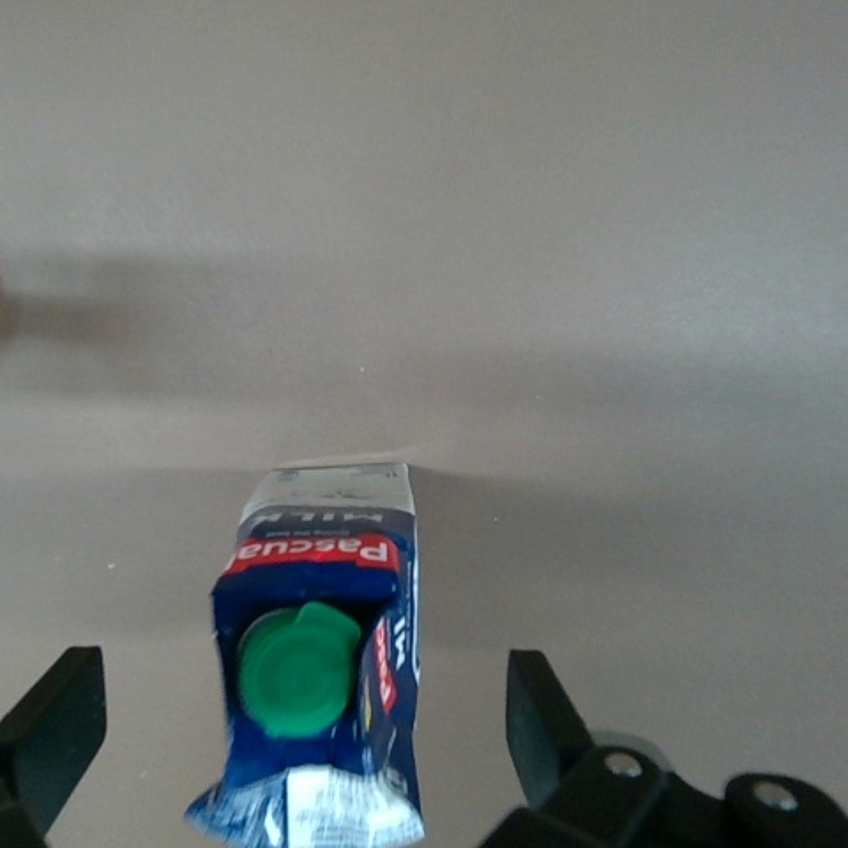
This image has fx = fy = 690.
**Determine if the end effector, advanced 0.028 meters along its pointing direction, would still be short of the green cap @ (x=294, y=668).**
No

